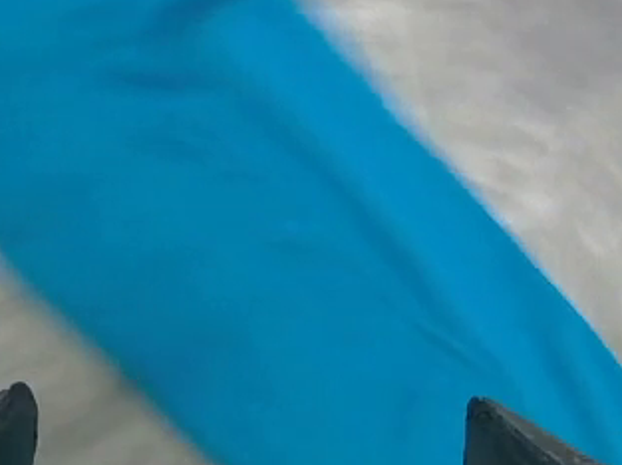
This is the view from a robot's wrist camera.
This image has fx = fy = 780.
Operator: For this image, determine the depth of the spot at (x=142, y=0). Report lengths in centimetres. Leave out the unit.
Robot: 36.0
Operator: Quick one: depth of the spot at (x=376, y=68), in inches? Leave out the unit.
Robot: 16.6
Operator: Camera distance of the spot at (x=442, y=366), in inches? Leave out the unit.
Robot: 15.2
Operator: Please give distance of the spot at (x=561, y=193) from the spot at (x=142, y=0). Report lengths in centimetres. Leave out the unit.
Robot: 25.9
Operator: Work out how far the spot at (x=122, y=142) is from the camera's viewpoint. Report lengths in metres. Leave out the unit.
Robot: 0.335
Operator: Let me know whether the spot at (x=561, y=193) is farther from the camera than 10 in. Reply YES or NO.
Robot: YES
